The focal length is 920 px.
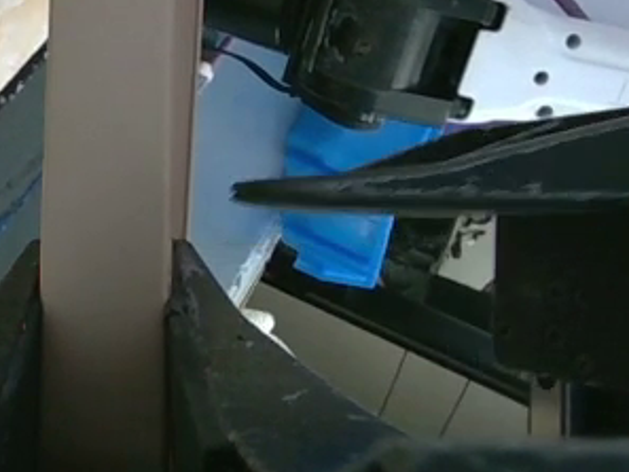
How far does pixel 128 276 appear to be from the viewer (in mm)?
115

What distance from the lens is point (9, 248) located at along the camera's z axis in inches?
16.55

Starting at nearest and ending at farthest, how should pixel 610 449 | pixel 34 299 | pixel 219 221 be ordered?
pixel 610 449 < pixel 34 299 < pixel 219 221

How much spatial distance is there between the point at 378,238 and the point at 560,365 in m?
0.741

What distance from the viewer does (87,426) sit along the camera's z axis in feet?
0.377

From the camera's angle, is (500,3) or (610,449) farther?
(500,3)

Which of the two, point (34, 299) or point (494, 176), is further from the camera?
point (494, 176)

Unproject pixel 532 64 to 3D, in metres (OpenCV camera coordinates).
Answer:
(0.099, -0.082, 0.455)

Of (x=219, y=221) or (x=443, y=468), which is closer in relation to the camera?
(x=443, y=468)

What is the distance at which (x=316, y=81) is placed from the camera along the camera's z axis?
1.472ft

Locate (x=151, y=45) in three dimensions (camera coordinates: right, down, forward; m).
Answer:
(-0.021, -0.024, 0.114)

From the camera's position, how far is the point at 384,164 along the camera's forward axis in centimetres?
22.0

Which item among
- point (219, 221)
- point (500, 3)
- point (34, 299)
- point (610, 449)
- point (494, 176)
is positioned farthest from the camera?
point (219, 221)

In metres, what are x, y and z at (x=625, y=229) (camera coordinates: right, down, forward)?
(0.065, -0.002, 0.217)

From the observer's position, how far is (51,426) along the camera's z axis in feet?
0.374

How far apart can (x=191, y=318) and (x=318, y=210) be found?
0.296 ft

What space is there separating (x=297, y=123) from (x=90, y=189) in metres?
0.680

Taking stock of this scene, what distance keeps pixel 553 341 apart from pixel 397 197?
0.203ft

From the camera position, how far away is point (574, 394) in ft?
0.754

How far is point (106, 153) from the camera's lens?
0.113 metres

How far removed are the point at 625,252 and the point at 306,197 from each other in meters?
0.072

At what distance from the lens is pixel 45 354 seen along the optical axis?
113mm

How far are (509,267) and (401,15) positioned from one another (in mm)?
218
